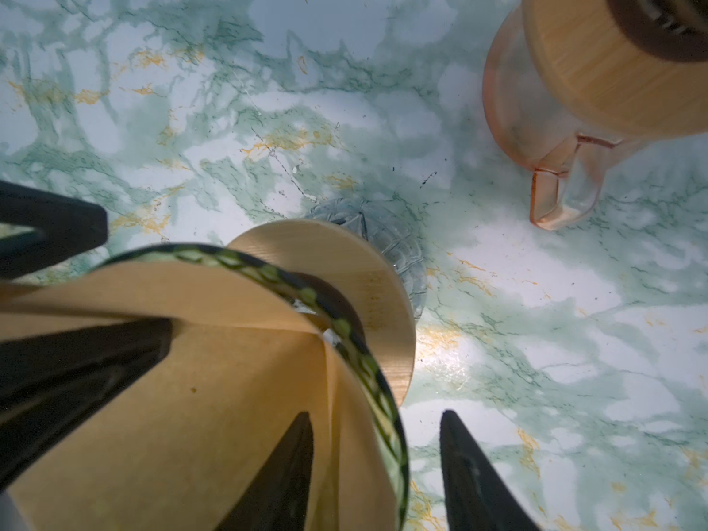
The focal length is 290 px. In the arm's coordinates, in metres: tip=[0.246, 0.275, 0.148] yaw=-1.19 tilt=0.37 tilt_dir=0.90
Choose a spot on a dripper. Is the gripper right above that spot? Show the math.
Dripper: at (340, 257)
Spot straight below the gripper: (385, 377)
Offset right in the picture ≈ -0.018 m
Offset up in the picture ≈ 0.047 m
Picture right, in the arm's axes = (cos(yaw), sin(yaw)) = (cos(-1.19), sin(-1.19)) = (0.372, -0.928)
Picture up, in the arm's axes = (-sin(yaw), cos(yaw)) = (0.928, 0.372)
Move = offset right · picture right + offset up · picture up = -0.018 · (0.372, -0.928) + 0.047 · (0.928, 0.372) = (0.037, 0.034) m
Target = tip + move = (0.246, 0.275) + (0.037, 0.034) = (0.283, 0.309) m
Distance to move = √(0.037² + 0.034²) = 0.050 m
Lined up (within 0.02 m)? 0.050 ≥ 0.02, so no
